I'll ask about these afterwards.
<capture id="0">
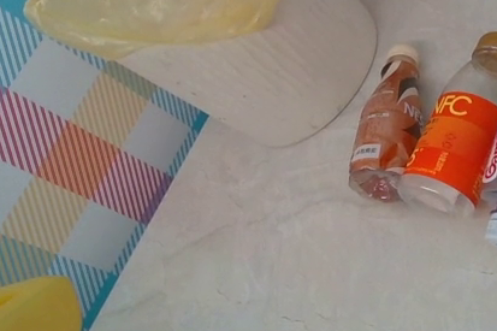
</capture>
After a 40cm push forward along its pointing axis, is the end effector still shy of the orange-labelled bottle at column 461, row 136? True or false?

false

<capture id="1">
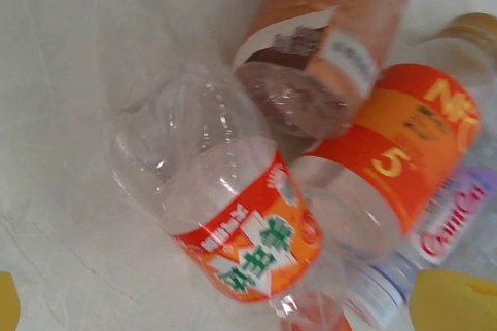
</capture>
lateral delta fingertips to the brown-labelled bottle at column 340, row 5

For the brown-labelled bottle at column 340, row 5: 4.8cm to the right.

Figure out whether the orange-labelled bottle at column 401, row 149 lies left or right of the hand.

For the orange-labelled bottle at column 401, row 149, it's right.

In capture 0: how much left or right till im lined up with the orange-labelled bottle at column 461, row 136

11.0cm to the right, more or less.

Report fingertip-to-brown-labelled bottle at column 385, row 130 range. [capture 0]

31.0cm in a straight line.

